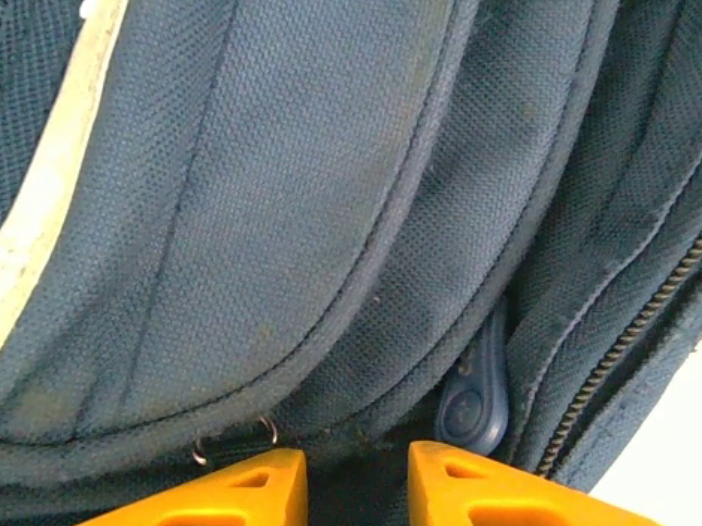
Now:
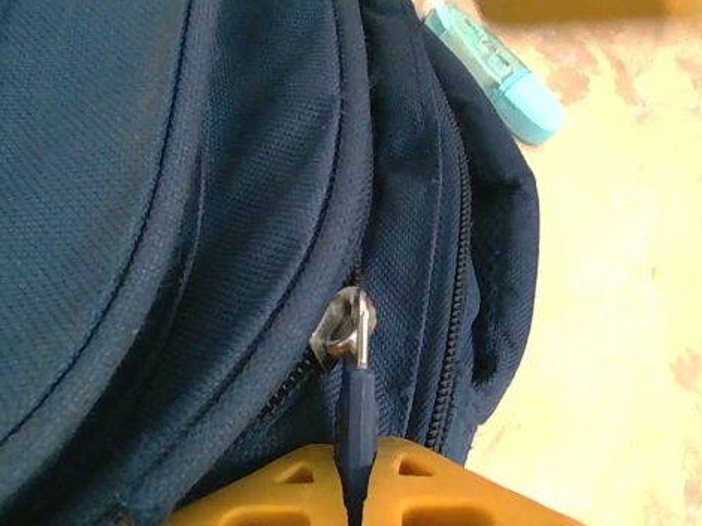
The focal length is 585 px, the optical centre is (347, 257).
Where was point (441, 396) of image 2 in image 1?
moved
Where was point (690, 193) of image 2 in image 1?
out of view
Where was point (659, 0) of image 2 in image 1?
out of view
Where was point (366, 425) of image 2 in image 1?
moved
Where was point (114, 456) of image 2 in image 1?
moved
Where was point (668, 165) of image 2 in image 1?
out of view
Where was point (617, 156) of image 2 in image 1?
out of view
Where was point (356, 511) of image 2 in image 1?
on the gripper
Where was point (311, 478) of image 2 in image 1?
on the gripper
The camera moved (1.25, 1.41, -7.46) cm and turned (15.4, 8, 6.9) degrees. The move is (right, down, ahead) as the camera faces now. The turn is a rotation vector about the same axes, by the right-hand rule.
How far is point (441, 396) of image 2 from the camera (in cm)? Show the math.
Same point in image 1: it moved, so can't triangulate
Estimated depth ≈ 9.9 cm
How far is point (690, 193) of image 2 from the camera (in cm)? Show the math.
Same point in image 1: out of view, so can't triangulate
Estimated depth ≈ 32.6 cm
